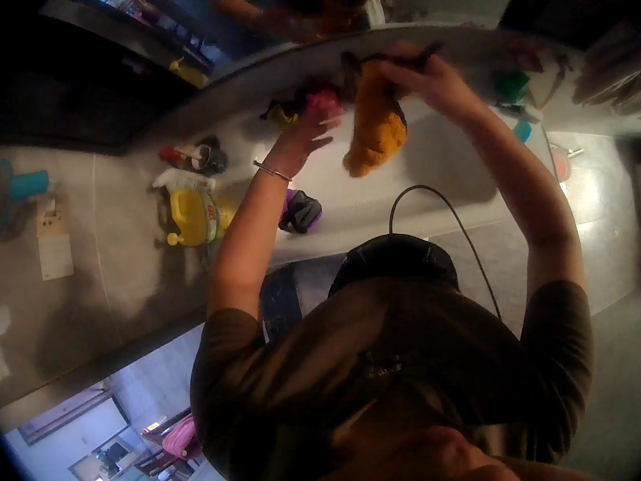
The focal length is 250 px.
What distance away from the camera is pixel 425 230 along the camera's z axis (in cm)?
60.0

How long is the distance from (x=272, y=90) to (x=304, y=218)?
0.38m

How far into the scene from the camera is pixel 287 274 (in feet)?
4.94

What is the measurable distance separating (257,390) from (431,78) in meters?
0.35

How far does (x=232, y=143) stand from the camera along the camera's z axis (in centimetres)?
72.4

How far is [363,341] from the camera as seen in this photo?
0.24 m

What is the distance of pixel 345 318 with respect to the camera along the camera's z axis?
27.3 cm

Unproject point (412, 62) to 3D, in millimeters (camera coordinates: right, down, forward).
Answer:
(92, -187, 194)

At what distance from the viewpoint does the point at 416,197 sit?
664 mm

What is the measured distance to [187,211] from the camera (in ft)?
1.82

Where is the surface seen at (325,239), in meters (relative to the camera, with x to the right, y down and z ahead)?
(0.015, -0.003, 0.685)

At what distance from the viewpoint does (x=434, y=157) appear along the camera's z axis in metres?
0.67

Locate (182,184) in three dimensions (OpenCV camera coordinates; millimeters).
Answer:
(-391, -160, 608)

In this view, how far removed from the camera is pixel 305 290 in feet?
4.87

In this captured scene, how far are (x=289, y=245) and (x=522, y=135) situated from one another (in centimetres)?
76.7
